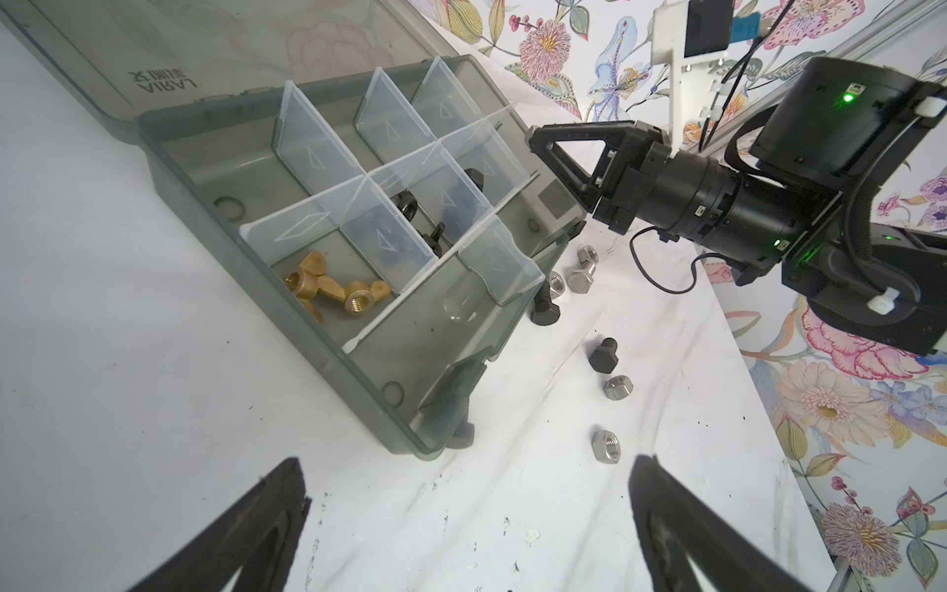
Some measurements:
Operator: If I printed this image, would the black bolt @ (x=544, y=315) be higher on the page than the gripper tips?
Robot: Yes.
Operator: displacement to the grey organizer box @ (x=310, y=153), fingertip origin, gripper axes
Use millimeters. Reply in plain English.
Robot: 95 mm to the left, 64 mm up and 157 mm forward to reach the grey organizer box.
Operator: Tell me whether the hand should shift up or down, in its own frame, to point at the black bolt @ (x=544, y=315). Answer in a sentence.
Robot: In the gripper's own frame, pointing straight at the black bolt @ (x=544, y=315) requires the gripper to move down.
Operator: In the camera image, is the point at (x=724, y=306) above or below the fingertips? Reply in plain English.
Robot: The point at (x=724, y=306) appears above the fingertips in the camera image.
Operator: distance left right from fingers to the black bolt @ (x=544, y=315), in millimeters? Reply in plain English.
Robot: 72 mm to the right to line up with the black bolt @ (x=544, y=315).
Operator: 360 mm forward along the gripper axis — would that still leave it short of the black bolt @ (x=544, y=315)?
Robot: no
